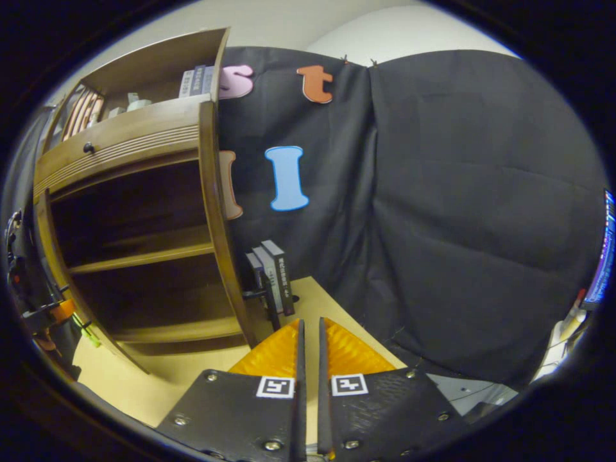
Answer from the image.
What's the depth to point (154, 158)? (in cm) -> Point (154, 158) sits about 28.5 cm away.
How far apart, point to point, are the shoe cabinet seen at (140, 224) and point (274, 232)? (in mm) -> Just about 562 mm.
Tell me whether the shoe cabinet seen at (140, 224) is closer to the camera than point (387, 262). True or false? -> true
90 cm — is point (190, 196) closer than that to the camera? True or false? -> true
